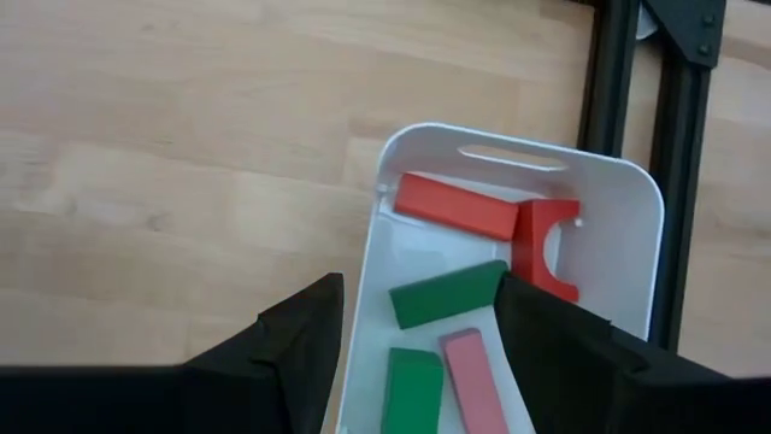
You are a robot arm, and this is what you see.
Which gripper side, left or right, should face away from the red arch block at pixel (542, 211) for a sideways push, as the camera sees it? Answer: left
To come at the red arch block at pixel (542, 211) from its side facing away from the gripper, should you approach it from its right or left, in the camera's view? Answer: right
